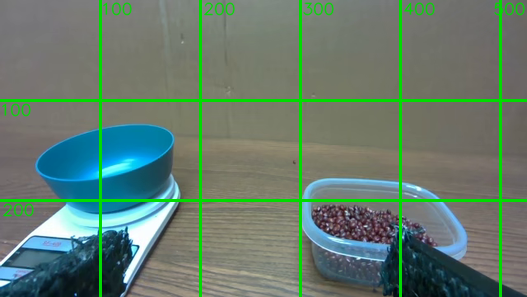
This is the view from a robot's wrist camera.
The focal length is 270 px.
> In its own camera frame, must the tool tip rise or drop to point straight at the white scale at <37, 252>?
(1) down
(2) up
(1)
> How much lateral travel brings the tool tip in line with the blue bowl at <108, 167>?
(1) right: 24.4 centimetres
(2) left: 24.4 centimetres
(2)
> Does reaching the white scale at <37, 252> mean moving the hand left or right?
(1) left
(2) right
(1)
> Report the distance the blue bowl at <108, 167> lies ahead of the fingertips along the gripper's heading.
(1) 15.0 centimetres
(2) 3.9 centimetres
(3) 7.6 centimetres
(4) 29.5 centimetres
(4)
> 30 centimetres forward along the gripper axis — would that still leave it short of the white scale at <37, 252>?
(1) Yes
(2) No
(2)
